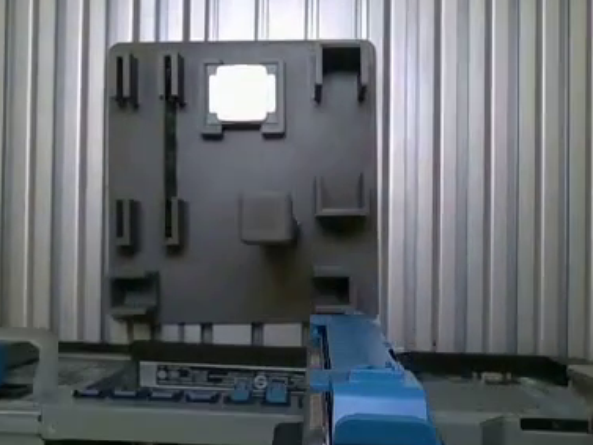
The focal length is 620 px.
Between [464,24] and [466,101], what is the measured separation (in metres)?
0.06

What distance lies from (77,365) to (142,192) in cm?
13.8

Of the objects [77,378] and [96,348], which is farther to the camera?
[96,348]

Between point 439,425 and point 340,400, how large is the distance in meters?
0.20

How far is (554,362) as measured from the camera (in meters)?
0.44

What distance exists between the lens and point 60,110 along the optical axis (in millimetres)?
502

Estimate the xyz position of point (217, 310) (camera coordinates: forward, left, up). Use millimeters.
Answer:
(477, 60, -68)

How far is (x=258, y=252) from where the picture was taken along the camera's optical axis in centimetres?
48.1

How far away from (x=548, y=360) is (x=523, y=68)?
228 mm

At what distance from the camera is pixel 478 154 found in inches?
19.22

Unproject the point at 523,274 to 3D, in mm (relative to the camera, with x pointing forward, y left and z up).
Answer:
(478, -177, -41)

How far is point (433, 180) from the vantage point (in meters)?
0.49

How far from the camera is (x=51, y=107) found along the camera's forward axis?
49.9cm

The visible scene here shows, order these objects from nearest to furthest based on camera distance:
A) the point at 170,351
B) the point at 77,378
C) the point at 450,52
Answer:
the point at 77,378 < the point at 170,351 < the point at 450,52

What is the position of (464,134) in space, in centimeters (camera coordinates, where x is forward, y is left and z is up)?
(49.4, -13.3, 6.9)

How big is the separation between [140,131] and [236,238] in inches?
4.38

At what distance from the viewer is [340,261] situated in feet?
1.57

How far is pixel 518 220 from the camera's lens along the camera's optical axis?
484 mm

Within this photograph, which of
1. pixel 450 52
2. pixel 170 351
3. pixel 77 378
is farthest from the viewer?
pixel 450 52

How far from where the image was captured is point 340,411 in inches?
4.85

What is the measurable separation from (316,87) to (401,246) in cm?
13.8

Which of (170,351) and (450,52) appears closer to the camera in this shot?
(170,351)

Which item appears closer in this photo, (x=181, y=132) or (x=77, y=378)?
(x=77, y=378)
